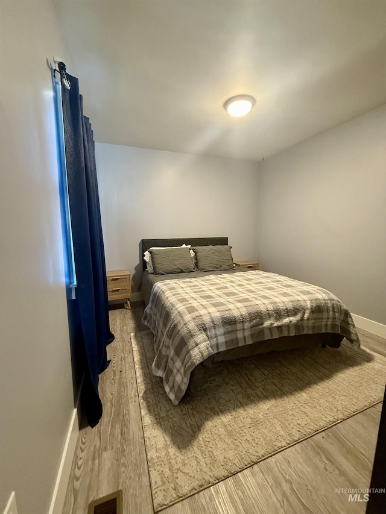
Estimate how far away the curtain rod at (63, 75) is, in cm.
124.2
